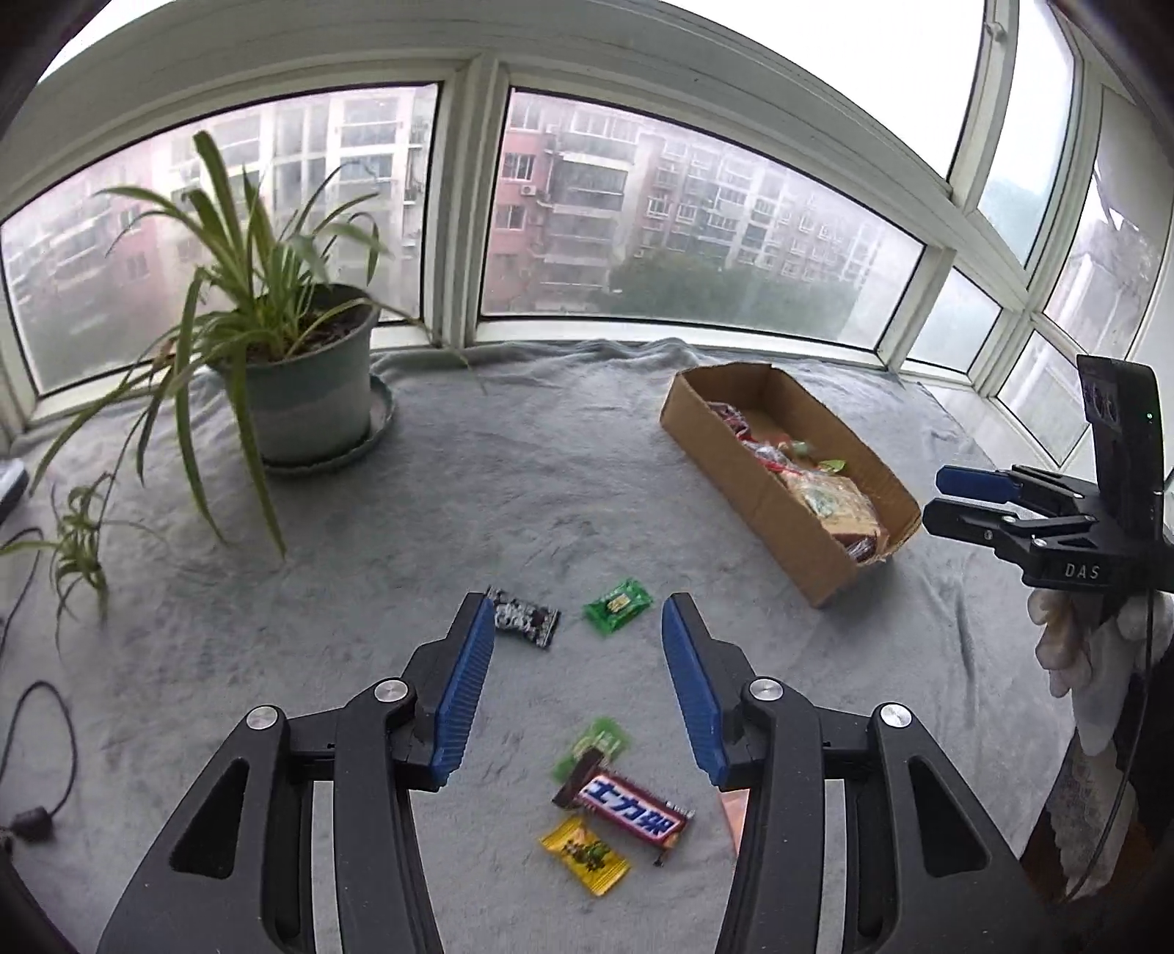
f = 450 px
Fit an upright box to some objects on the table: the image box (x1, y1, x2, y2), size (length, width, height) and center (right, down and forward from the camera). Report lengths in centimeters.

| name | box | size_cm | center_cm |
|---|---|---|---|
| brown candy bar | [553, 748, 693, 864] | [7.2, 3.6, 2.0] | [2.1, 17.9, 19.8] |

